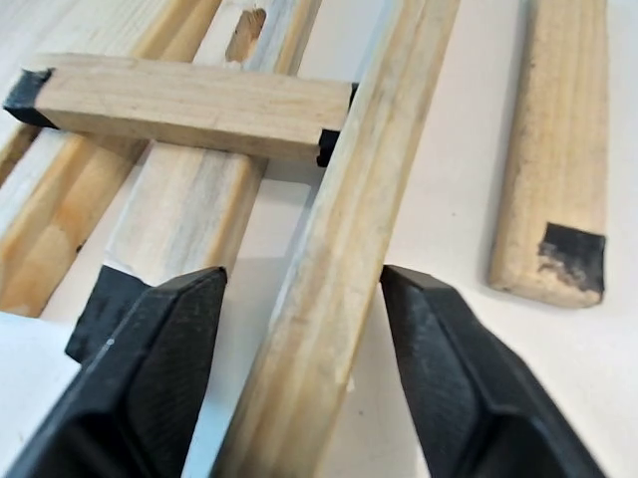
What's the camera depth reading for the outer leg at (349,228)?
About 8.6 cm.
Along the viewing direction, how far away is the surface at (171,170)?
About 11.1 cm.
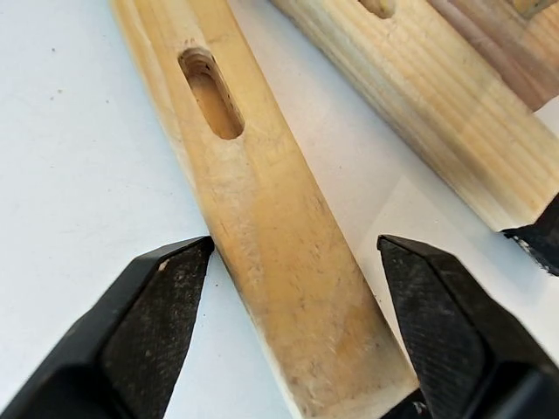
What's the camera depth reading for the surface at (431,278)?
About 6.7 cm.
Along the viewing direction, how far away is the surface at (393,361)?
About 8.5 cm.
